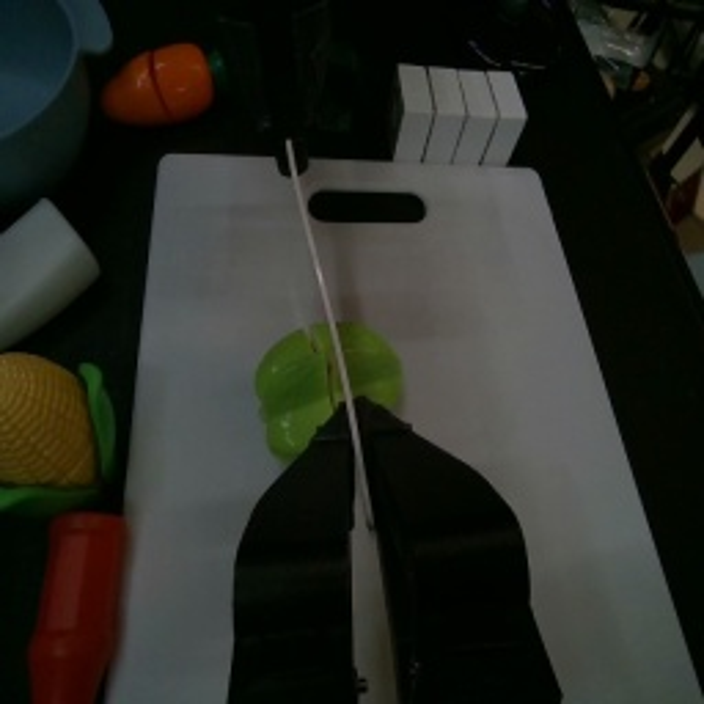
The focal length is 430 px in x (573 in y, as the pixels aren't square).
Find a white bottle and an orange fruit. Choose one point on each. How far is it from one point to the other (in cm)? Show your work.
White bottle: at (34, 268), depth ≈ 21.8 cm
Orange fruit: at (163, 86), depth ≈ 27.9 cm
Gap in the image plane ≈ 10.6 cm
Depth gap = 27.9 - 21.8 = 6.1 cm
Distance = sqrt(gap in the image plane^2 + depth gap^2) = sqrt(10.6^2 + 6.1^2) = 12.2 cm
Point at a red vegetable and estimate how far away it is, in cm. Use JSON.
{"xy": [81, 592], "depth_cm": 17.0}
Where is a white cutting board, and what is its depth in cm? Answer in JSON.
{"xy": [523, 416], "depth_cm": 25.7}
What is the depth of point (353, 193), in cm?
30.0
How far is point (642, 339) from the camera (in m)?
0.293
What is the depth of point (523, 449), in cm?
24.9
